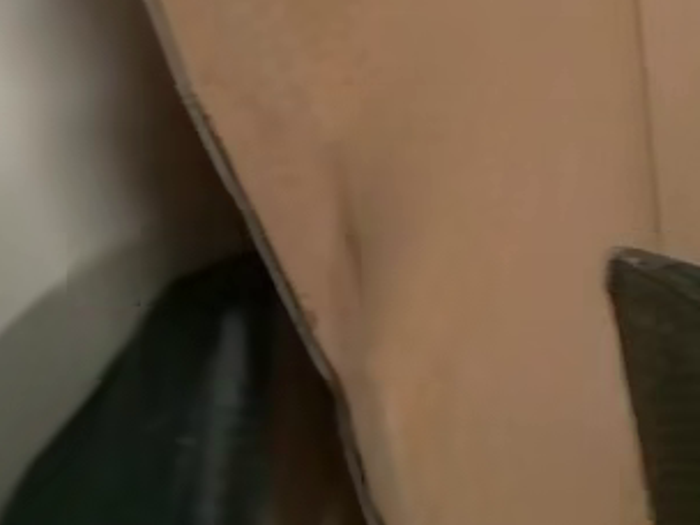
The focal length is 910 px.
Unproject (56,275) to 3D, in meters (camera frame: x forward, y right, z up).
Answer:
(0.082, -0.026, -0.001)

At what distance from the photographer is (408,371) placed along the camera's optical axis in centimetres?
11.4

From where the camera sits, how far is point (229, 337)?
2.95 inches

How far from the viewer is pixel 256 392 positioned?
78mm

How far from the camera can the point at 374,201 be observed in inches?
4.44

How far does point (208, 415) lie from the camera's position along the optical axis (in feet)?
0.225

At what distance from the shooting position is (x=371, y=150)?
113 millimetres

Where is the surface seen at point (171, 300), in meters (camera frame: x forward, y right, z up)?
(0.084, -0.016, -0.003)

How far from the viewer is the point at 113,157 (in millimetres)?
85

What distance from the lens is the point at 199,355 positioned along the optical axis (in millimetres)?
72

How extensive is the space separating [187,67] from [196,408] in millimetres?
30

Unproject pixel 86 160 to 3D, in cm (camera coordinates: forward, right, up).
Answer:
(8.3, -2.4, 0.9)

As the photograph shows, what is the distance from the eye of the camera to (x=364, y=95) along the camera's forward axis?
0.112 m
